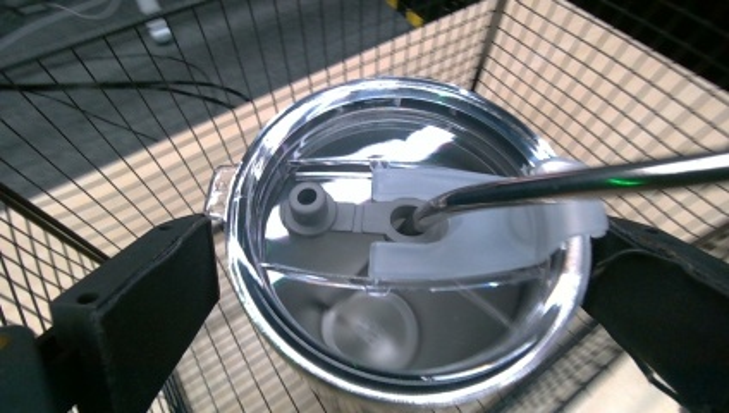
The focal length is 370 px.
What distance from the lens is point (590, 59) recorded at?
39.5cm

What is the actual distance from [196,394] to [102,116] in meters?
1.300

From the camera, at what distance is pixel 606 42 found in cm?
41.1

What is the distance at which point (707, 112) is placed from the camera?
364 millimetres

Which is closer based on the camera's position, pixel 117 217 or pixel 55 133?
pixel 117 217

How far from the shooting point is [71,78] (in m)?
1.321

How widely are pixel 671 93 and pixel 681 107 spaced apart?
0.058 ft

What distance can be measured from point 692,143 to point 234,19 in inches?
63.24

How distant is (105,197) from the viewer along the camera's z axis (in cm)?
30.0

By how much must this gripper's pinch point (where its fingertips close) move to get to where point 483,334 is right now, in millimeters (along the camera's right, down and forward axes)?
(19, 23, -24)

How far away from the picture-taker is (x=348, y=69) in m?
0.381

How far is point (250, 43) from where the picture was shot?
4.757ft

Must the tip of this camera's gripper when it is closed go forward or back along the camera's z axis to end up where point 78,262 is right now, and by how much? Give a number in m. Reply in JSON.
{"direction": "forward", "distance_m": 0.153}

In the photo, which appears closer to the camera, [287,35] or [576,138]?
[576,138]

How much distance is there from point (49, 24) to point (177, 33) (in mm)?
497

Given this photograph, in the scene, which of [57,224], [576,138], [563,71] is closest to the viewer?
[57,224]

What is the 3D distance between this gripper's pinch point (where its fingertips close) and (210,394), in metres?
0.230

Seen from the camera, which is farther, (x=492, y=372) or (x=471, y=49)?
(x=471, y=49)

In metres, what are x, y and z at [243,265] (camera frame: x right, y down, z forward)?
(-0.029, 0.014, 0.090)

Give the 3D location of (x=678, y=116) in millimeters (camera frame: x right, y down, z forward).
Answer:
(309, -89, 365)

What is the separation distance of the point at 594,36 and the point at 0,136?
1582 millimetres

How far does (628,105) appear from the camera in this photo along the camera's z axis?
14.25 inches

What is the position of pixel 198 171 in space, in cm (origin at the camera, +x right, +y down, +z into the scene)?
(-15.0, -3.2, 33.5)

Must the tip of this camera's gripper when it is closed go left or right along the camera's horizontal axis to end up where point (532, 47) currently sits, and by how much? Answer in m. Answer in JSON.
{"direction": "right", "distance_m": 0.172}

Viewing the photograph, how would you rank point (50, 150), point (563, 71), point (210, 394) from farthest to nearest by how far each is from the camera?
point (50, 150), point (563, 71), point (210, 394)

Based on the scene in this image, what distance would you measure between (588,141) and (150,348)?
378mm

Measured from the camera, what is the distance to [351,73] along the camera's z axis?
0.379 meters
